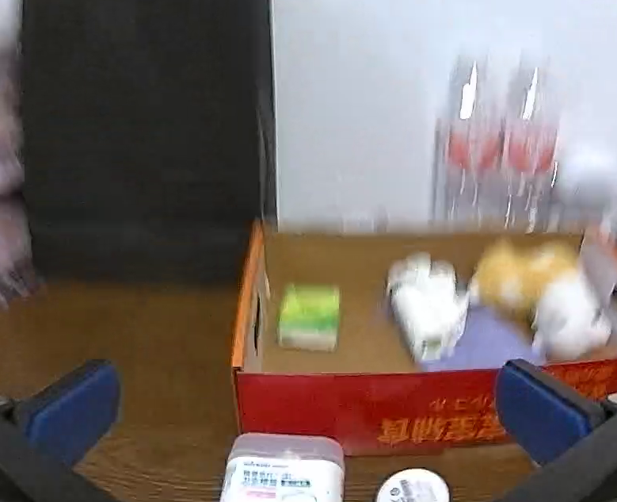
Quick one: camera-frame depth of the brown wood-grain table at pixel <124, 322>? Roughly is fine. 52 centimetres or so.
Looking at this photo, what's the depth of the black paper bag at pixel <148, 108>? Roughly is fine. That's 52 centimetres.
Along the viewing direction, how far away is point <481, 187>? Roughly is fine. 61 centimetres, roughly.
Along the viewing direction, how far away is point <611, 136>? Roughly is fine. It's 63 centimetres away.
